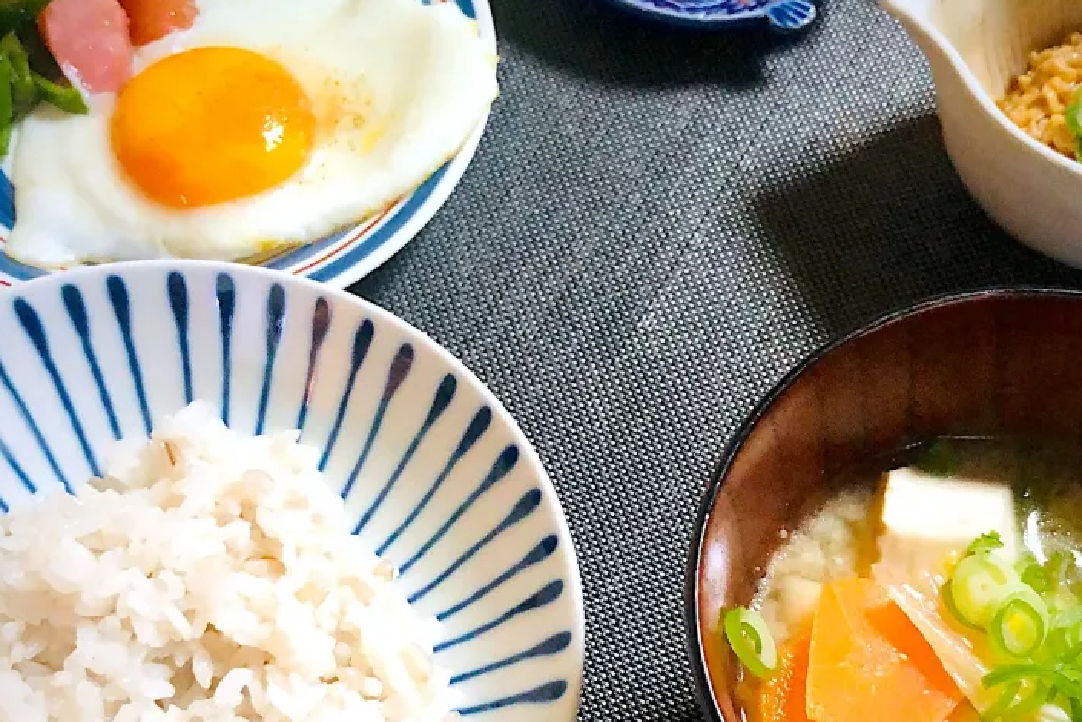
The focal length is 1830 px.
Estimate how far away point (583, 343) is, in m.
0.358
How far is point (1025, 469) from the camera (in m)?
0.304
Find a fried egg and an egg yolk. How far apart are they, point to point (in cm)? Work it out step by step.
Fried egg: at (255, 123), depth: about 37.8 cm
Egg yolk: at (211, 126), depth: about 37.5 cm
Offset in the image plane: about 0.9 cm
Depth offset = 37.8 - 37.5 = 0.3 cm
Straight-line distance = sqrt(offset in the image plane^2 + depth offset^2) = sqrt(0.9^2 + 0.3^2) = 0.9 cm
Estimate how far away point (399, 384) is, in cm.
31.2
